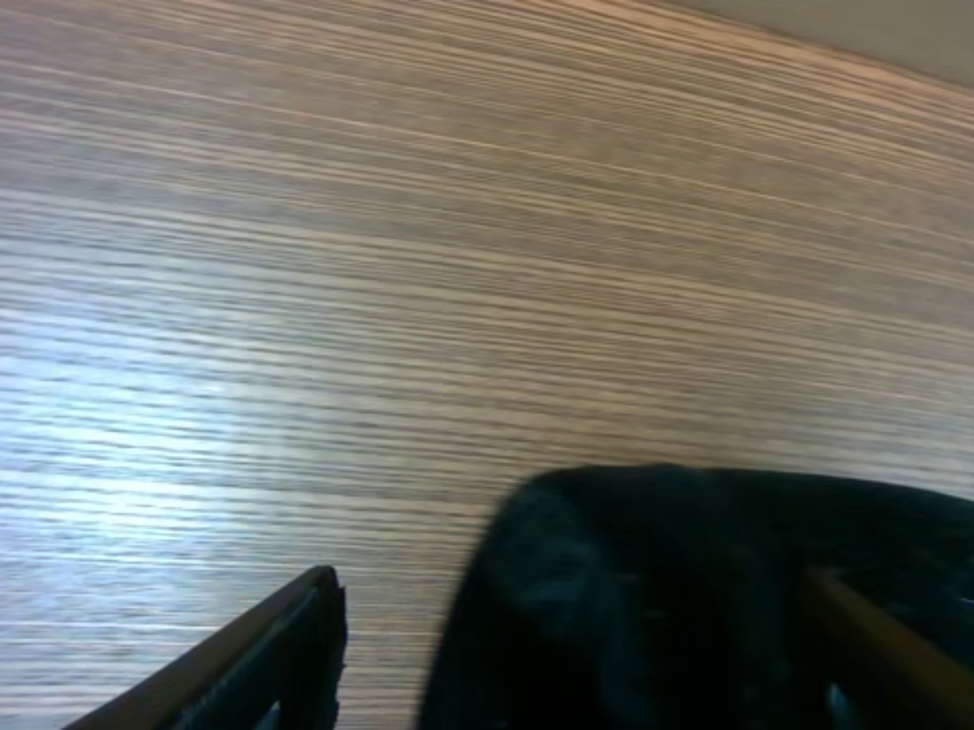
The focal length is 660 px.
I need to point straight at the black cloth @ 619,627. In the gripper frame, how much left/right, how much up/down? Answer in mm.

13 mm right, then 67 mm down.

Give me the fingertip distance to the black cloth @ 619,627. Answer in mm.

88 mm.

